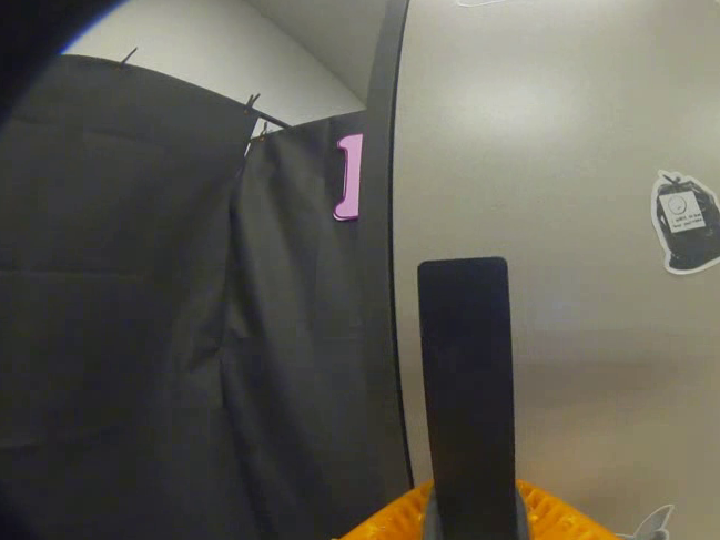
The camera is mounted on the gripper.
Find the depth of the point at <235, 500>. (Unit: inches) Tell me briefly. I'd say 29.4 inches.
Find the depth of the point at <251, 227>. (Unit: inches) Tell me briefly. I'd say 40.1 inches.
Find the depth of the point at <368, 491>. (Unit: inches) Tell me briefly. I'd say 29.2 inches.
